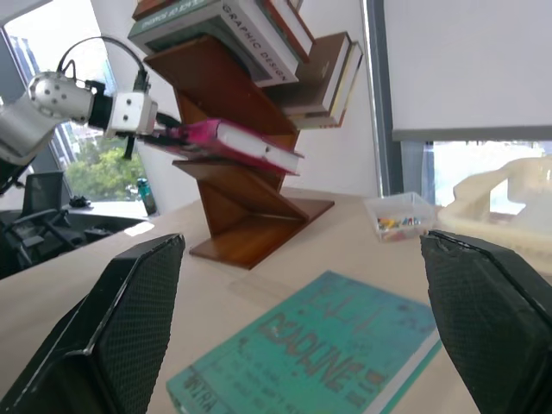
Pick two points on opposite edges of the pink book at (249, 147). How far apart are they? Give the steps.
Real span ≈ 18.3 cm
Endpoints: (186, 126), (298, 164)
Span in the image = √((298 - 186)² + (164 - 126)²) = 118 px
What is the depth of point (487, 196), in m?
0.430
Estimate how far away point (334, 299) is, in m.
0.391
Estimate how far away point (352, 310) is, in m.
0.366
